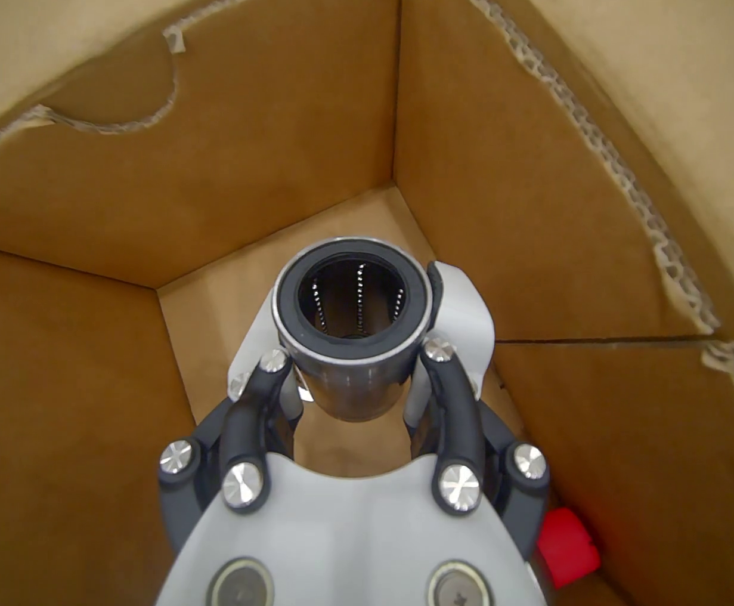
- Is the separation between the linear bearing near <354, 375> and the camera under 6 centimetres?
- no
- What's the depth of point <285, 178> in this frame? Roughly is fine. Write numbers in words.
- seventeen centimetres
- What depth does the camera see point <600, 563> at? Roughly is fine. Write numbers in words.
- fifteen centimetres
